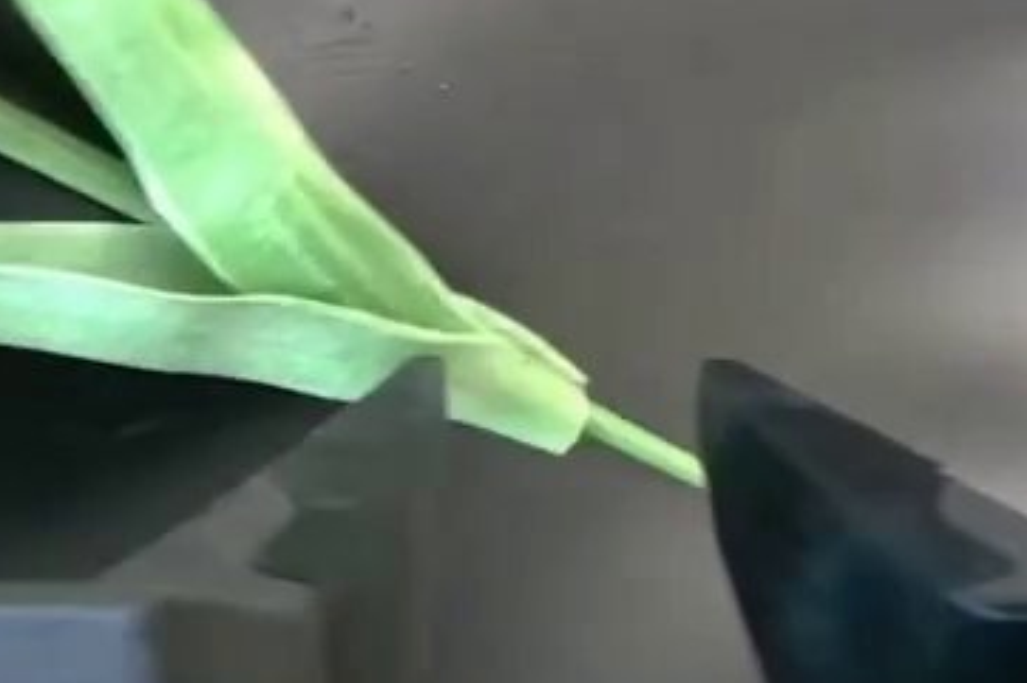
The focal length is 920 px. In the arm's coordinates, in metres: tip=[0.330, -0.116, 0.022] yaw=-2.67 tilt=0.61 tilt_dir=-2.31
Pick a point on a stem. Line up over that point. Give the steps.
Stem: at (642, 446)
Where the gripper would land: (537, 378)
Gap right in the image ≈ 0.031 m
Gap up in the image ≈ -0.020 m
Image right, in the arm's axes = (cos(yaw), sin(yaw)) = (cos(-2.67), sin(-2.67)) = (-0.891, -0.454)
Image up, in the arm's axes = (-sin(yaw), cos(yaw)) = (0.454, -0.891)
Move = gap right × image right + gap up × image up = 0.031 × (-0.891, -0.454) + (-0.020) × (0.454, -0.891) = (-0.037, 0.004) m
New position = tip + move = (0.330, -0.116) + (-0.037, 0.004) = (0.293, -0.112) m
Length of the move = √((-0.037)² + 0.004²) = 0.037 m
Lined up before moving (within 0.02 m)? 0.037 ≥ 0.02, so no
